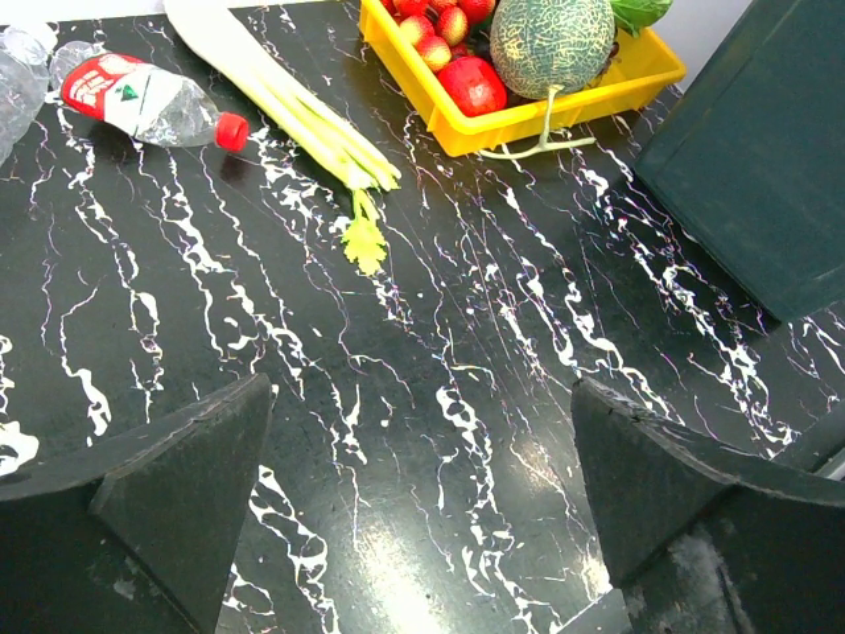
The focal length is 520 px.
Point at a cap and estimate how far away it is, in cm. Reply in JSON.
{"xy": [233, 128], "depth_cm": 45.9}
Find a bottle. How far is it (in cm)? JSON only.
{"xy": [160, 106], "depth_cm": 45.3}
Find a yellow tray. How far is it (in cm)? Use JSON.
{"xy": [647, 66], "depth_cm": 68.6}
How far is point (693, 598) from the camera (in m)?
0.08
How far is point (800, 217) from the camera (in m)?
0.50
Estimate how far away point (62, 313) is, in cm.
38.7
